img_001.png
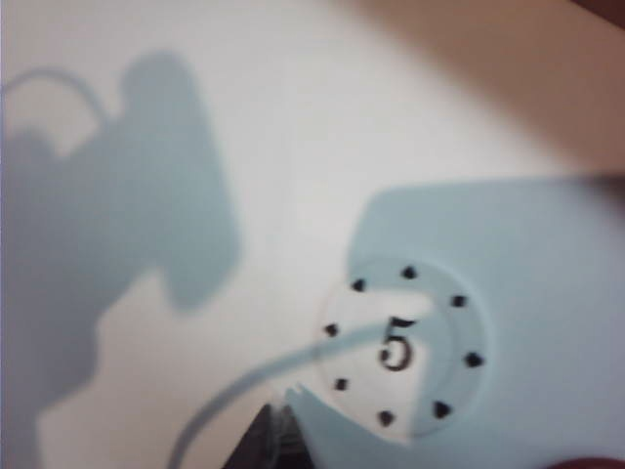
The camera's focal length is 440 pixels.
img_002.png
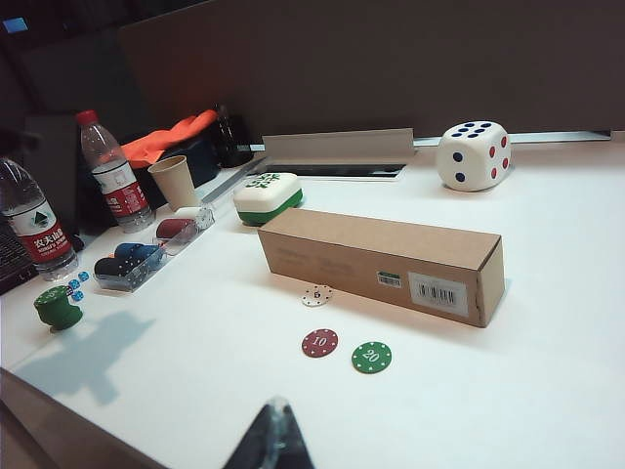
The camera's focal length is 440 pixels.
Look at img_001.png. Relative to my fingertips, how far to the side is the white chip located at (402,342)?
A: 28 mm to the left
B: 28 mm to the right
B
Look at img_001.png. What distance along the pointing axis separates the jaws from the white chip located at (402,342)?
13 mm.
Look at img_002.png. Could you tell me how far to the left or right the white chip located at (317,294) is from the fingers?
1 mm to the right.
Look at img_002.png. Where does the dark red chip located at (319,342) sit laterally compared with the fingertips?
5 mm to the right.
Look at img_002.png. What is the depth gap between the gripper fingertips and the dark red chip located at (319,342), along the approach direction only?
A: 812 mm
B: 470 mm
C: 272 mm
C
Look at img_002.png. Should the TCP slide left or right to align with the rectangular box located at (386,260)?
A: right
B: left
A
